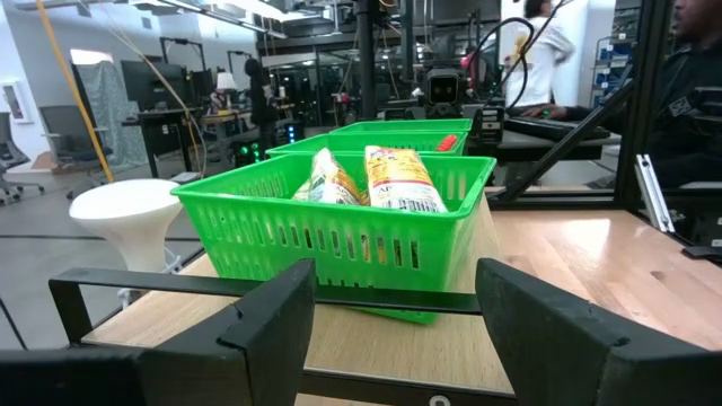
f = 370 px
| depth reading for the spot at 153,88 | 3.7 meters |
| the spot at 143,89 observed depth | 3.6 meters |
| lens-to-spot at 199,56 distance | 4.5 meters |
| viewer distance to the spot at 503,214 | 0.7 meters |
